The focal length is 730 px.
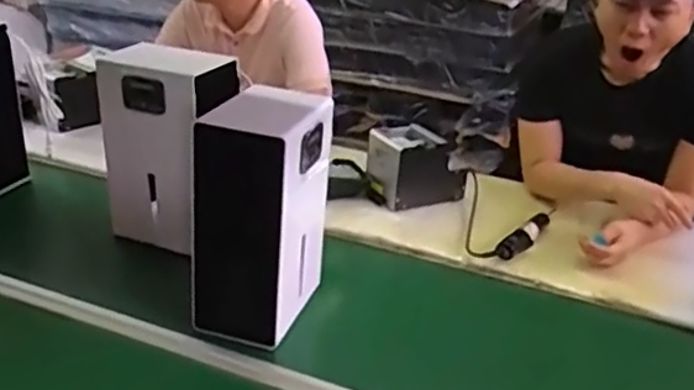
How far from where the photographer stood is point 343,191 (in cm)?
161.4

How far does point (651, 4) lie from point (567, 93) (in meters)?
0.317

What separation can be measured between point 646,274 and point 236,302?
0.768m

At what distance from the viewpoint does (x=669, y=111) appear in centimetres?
153.0

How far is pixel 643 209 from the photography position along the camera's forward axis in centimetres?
145.2

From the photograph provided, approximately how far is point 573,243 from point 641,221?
0.140 meters

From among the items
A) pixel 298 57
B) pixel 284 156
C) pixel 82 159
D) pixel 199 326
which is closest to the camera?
pixel 284 156

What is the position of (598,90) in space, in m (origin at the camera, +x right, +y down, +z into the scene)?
(0.543, -0.225, 1.582)

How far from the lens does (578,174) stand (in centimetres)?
159.5

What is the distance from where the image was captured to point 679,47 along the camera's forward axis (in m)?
1.473

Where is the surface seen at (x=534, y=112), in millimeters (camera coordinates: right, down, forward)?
(441, -193, 1726)

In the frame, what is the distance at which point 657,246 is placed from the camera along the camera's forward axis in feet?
4.825

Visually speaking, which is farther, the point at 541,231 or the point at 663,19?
the point at 541,231

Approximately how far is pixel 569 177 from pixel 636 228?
0.225 metres

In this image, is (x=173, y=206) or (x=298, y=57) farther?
(x=298, y=57)

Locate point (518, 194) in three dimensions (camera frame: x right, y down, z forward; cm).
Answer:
(40.7, -0.1, 174.6)

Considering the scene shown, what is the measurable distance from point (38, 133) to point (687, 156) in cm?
147.9

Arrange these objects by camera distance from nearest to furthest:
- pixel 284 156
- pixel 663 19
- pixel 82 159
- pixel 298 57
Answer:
pixel 284 156, pixel 663 19, pixel 82 159, pixel 298 57

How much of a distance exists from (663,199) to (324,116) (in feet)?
2.418

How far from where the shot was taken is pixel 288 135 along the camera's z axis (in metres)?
1.007

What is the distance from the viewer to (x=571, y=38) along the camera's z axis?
1687 millimetres

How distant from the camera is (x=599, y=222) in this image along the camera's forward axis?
5.081 ft

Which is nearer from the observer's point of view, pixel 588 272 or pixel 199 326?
pixel 199 326
